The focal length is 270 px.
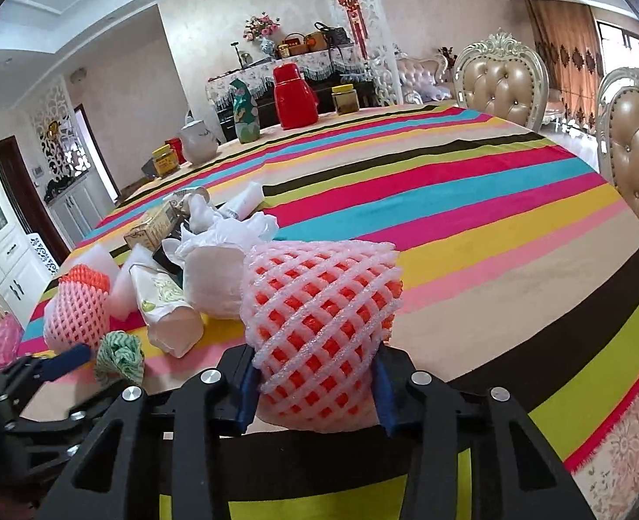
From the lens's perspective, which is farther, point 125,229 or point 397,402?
point 125,229

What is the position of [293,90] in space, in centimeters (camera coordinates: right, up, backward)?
(-8.2, 55.8, -76.5)

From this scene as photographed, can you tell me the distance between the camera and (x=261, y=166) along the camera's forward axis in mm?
558

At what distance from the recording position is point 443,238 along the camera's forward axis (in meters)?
0.237

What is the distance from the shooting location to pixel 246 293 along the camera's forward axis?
0.092m

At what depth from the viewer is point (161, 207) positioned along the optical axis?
379 millimetres

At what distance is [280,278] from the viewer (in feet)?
0.296

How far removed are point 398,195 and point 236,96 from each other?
776 mm

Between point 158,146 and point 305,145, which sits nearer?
point 305,145

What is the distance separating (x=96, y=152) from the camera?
2.883m

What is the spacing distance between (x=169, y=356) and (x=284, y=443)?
5.17 inches

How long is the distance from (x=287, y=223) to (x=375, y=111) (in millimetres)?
695

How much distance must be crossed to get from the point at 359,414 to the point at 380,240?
186 mm

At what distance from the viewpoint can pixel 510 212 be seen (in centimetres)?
24.2

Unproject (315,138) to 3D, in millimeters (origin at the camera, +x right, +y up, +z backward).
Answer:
(-10, 309, -643)

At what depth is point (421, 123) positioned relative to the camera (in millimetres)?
585

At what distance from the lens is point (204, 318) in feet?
0.735

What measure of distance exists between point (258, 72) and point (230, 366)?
2.685 m

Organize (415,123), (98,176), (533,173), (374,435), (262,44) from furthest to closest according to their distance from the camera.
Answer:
(98,176)
(262,44)
(415,123)
(533,173)
(374,435)

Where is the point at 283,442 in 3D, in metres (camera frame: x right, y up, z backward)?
(-0.020, -0.105, -0.129)

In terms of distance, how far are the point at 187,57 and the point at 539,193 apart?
10.048 ft

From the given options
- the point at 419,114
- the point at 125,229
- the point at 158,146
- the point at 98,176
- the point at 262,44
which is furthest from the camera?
the point at 158,146

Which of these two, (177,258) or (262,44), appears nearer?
(177,258)
